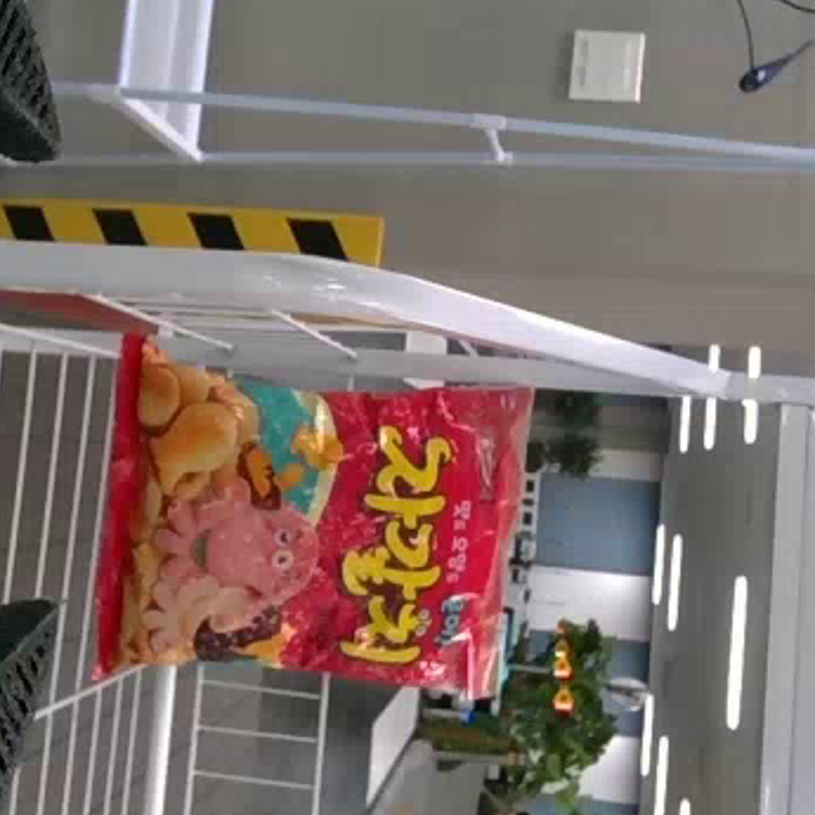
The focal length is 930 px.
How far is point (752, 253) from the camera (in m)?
1.504
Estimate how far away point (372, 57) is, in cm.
165.5
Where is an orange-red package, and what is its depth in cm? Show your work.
Pixel: (310, 530)
Edge pixels: (110, 505), (504, 554)
Size in pixels = √((504 - 110)² + (554 - 505)²) = 397 px
Physical size ≈ 21.1 cm
Distance from the camera = focal length · physical size / size in pixels = 930 · 21.1 / 397 = 49.4 cm
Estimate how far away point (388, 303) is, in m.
0.302
